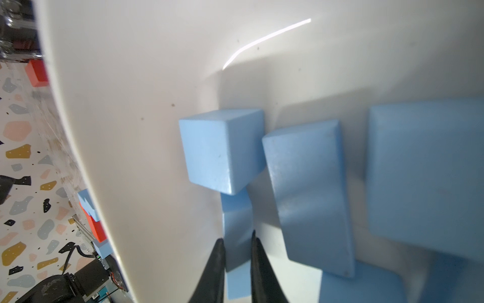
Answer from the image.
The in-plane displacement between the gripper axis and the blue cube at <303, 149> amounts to 0.02m to the right and 0.06m up.
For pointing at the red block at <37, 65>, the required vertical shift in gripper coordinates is up.
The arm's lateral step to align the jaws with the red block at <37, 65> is 0.31m to the left.
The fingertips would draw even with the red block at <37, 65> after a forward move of 0.22m.
